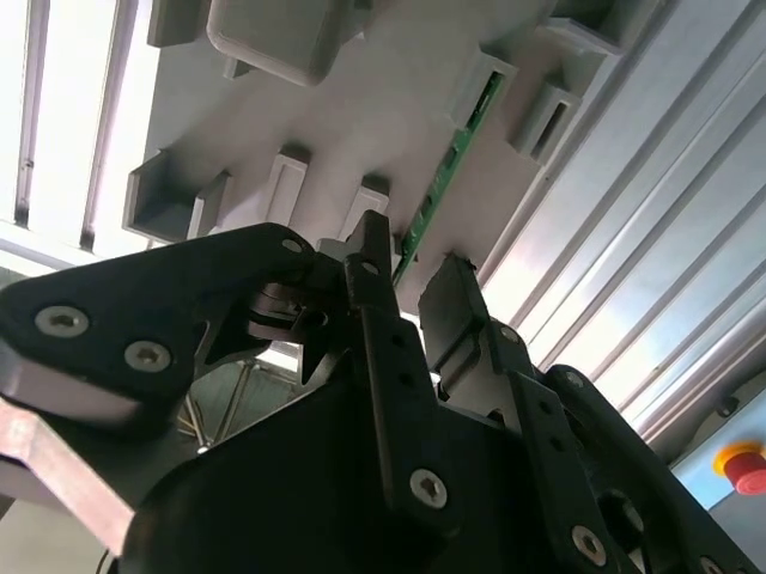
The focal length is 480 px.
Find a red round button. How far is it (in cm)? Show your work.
Position in the image: (746, 466)
Endpoints: (745, 452), (745, 494)
Size in the image = 494 − 452 = 42 px
Real size ≈ 2.8 cm
Depth = focal length × real size ÷ size in the image = 480 × 2.8 ÷ 42 = 32.0 cm
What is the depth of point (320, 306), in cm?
11.6
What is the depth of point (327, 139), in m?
0.255
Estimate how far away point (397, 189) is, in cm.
26.9
